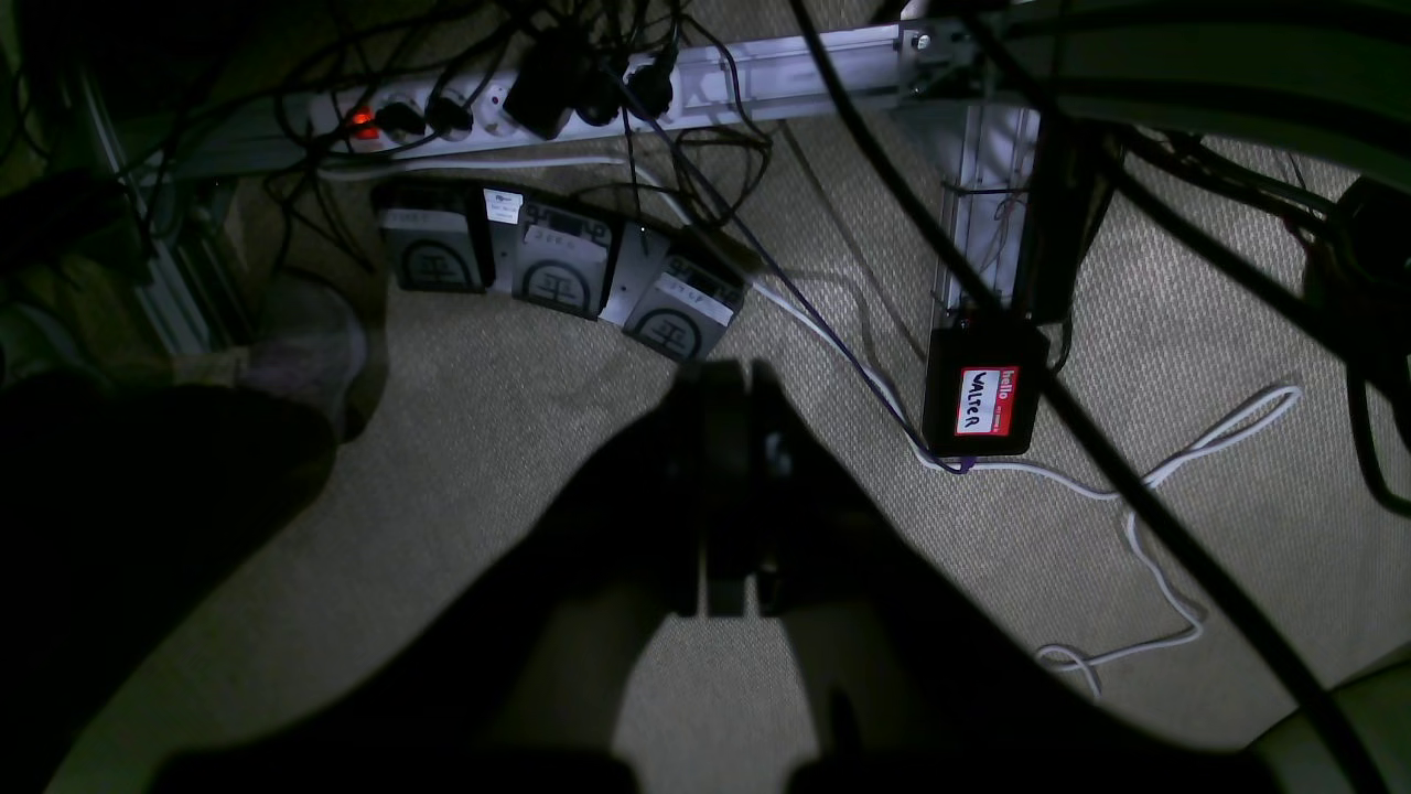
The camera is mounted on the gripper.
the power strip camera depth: 43.1 centimeters
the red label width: 4.8 centimeters
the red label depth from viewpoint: 53.9 centimeters
